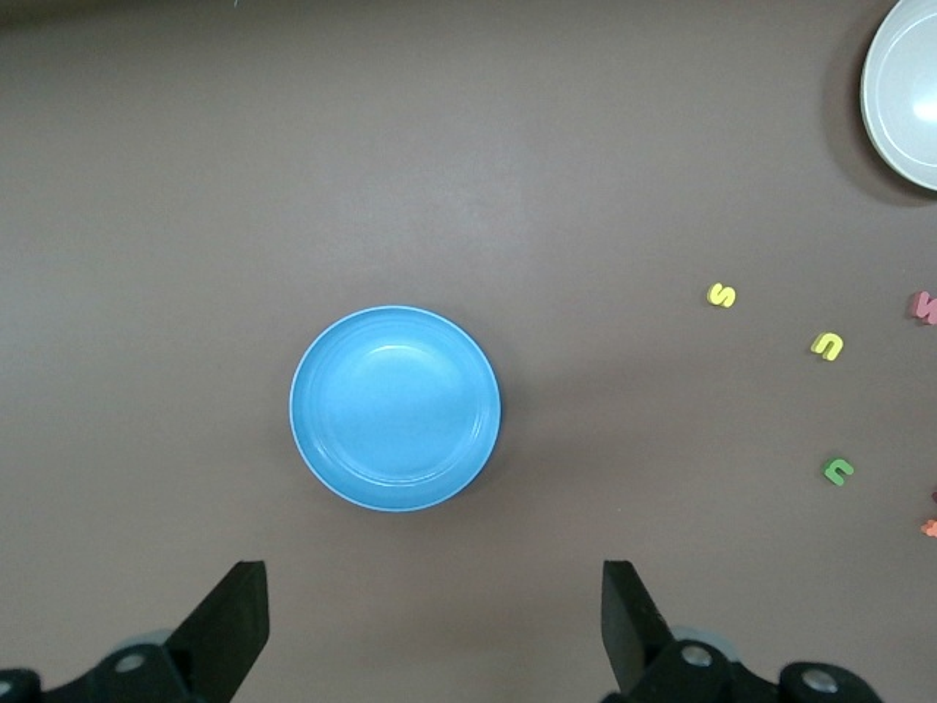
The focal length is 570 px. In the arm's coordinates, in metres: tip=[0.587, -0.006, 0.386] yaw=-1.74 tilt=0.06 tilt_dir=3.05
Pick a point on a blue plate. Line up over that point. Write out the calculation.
Blue plate: at (396, 402)
Where the gripper would land: (460, 364)
Offset right in the picture ~ -0.064 m
Offset up in the picture ~ -0.035 m
Picture right, in the arm's axes = (cos(yaw), sin(yaw)) = (cos(-1.74), sin(-1.74)) = (-0.168, -0.986)
Picture up, in the arm's axes = (-sin(yaw), cos(yaw)) = (0.986, -0.168)
Move = offset right * picture right + offset up * picture up = -0.064 * (-0.168, -0.986) + (-0.035) * (0.986, -0.168) = (-0.024, 0.069) m
Goal = tip + move = (0.587, -0.006) + (-0.024, 0.069) = (0.563, 0.063) m
Distance to move = sqrt((-0.024)**2 + 0.069**2) = 0.073 m
Already lined up (within 0.02 m)? 0.073 >= 0.02, so no
